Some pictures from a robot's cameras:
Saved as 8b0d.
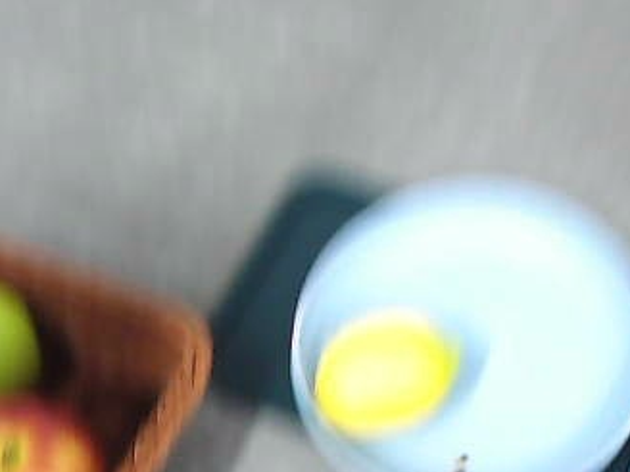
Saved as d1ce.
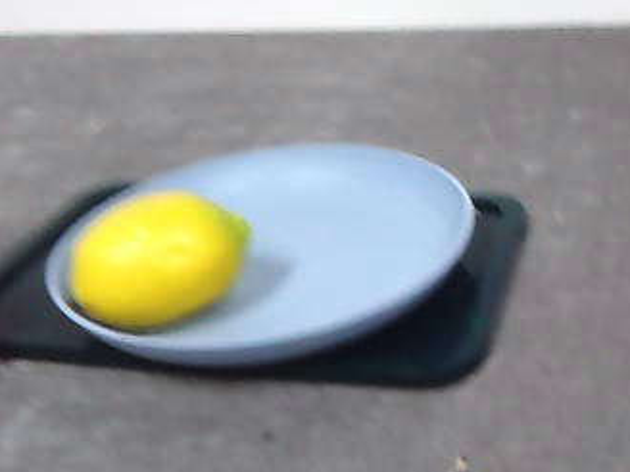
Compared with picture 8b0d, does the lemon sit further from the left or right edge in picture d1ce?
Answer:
right
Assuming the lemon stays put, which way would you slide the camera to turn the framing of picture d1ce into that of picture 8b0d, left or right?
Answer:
left
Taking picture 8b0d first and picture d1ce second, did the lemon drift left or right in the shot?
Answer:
left
